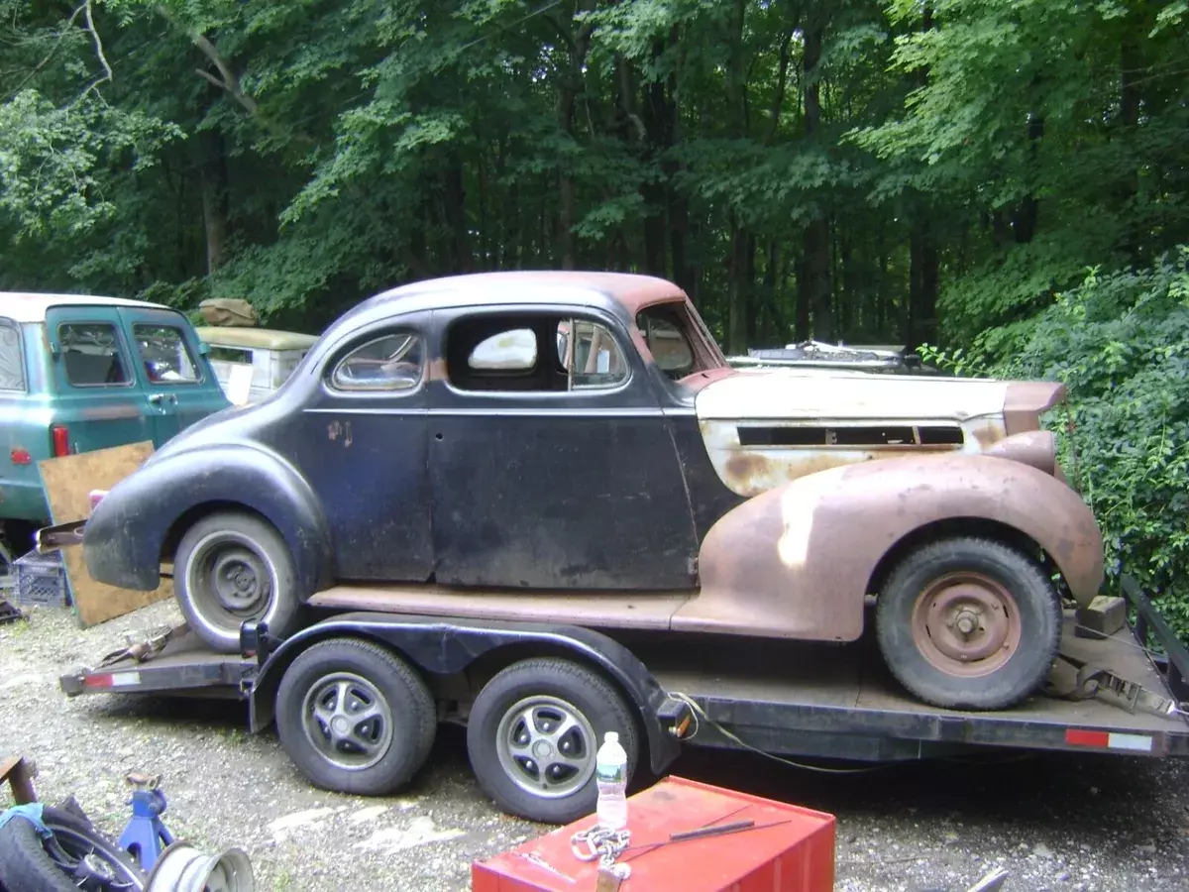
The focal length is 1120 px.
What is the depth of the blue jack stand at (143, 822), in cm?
374.8
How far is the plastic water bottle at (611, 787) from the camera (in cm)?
322.3
